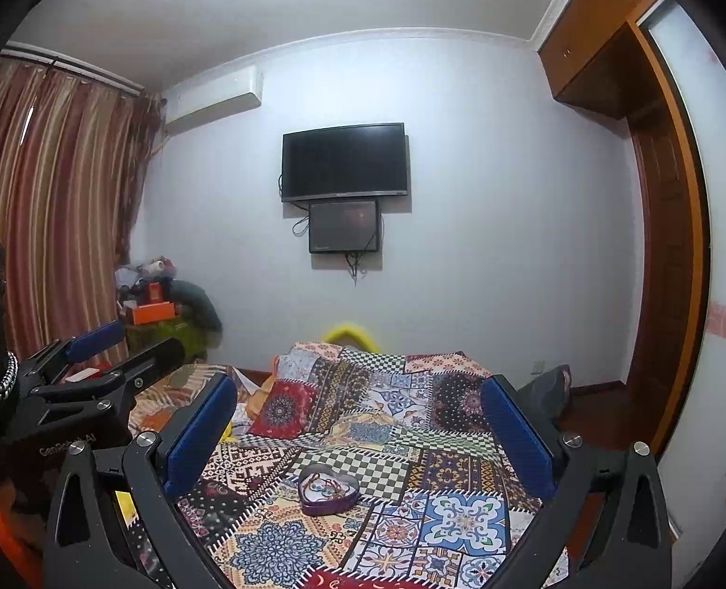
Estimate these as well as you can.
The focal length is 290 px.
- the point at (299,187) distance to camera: 1.55 meters.
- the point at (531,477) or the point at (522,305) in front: The point at (531,477).
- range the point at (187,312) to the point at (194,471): 1.86 meters.
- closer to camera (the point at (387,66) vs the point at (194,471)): The point at (194,471).
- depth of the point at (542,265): 1.47 meters.
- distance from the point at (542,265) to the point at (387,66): 1.57 meters.
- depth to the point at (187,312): 1.60 meters.
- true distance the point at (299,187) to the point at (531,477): 1.67 meters.
